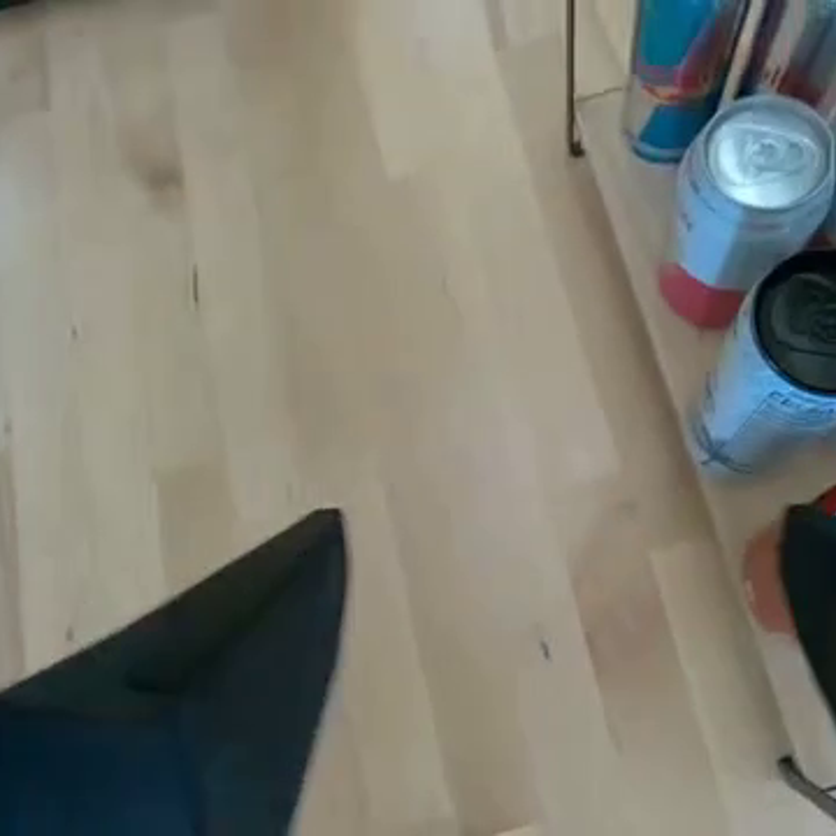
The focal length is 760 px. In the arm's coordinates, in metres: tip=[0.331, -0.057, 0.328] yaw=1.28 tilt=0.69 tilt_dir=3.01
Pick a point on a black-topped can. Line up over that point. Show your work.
Black-topped can: at (823, 328)
Going straight down, the gripper lands at: (583, 639)
Error right in the picture: about 0.084 m
Error up in the picture: about 0.092 m
Picture right, in the arm's axes = (cos(yaw), sin(yaw)) = (cos(1.28), sin(1.28)) = (0.287, 0.958)
Picture up, in the arm's axes = (-sin(yaw), cos(yaw)) = (-0.958, 0.287)
Move = error right * picture right + error up * picture up = 0.084 * (0.287, 0.958) + 0.092 * (-0.958, 0.287) = (-0.064, 0.107) m
New position = tip + move = (0.331, -0.057) + (-0.064, 0.107) = (0.267, 0.050) m
Length of the move = sqrt((-0.064)^2 + 0.107^2) = 0.125 m
Already lined up (within 0.02 m)? 0.125 >= 0.02, so no
